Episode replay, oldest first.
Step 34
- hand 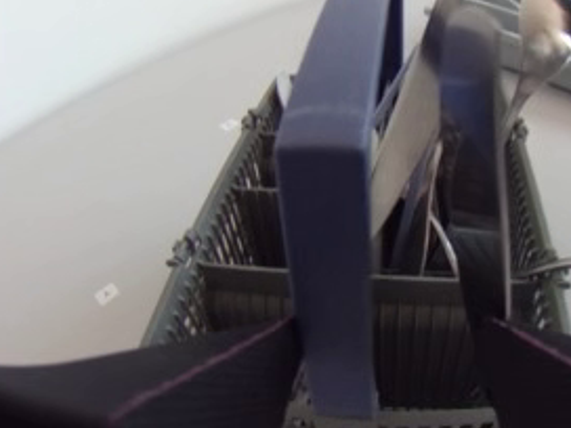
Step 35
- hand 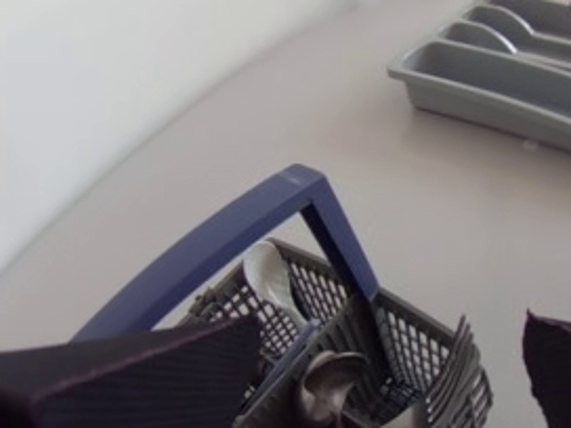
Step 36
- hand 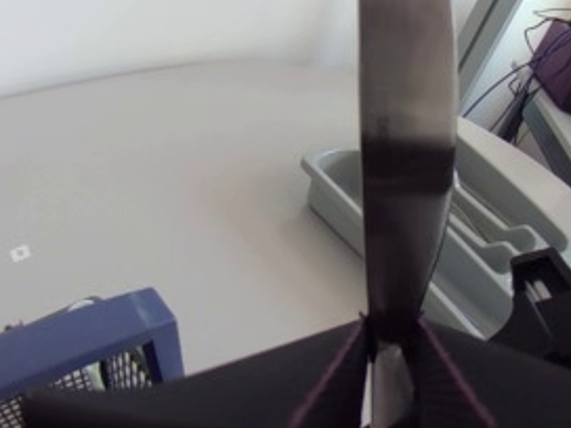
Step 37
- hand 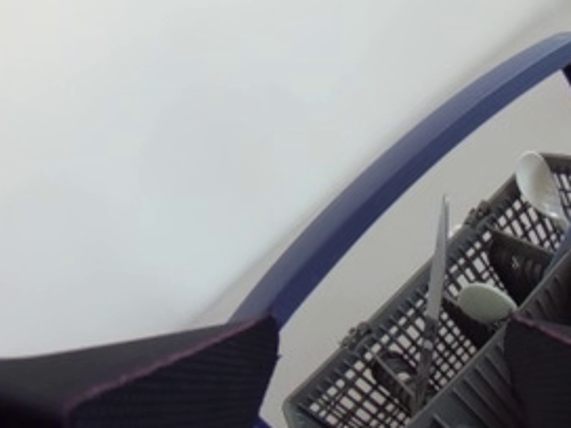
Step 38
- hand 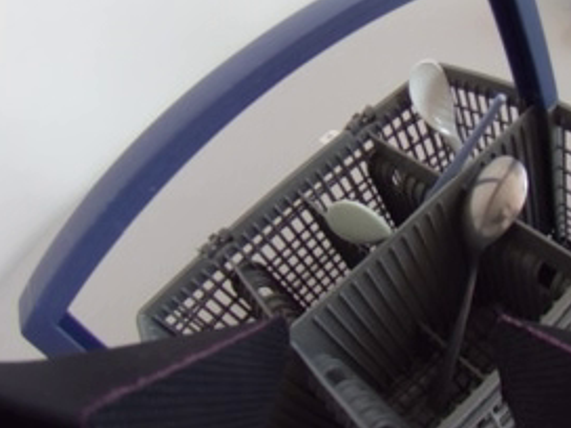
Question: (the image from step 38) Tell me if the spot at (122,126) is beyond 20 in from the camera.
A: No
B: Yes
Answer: B

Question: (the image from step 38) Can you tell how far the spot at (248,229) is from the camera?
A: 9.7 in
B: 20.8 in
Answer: A

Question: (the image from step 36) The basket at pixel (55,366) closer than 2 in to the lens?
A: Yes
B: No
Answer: B

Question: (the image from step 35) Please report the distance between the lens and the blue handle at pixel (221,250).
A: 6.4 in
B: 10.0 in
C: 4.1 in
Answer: A

